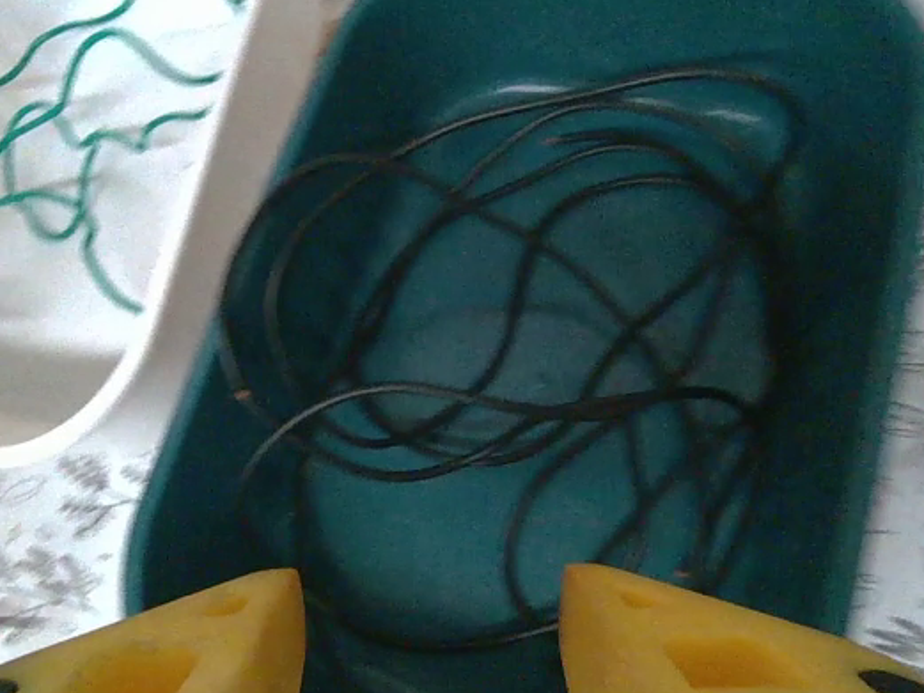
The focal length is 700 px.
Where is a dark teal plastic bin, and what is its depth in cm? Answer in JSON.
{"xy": [880, 270], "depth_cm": 15.7}
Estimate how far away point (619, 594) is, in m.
0.080
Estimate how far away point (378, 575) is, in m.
0.221
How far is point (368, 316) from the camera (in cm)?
24.8
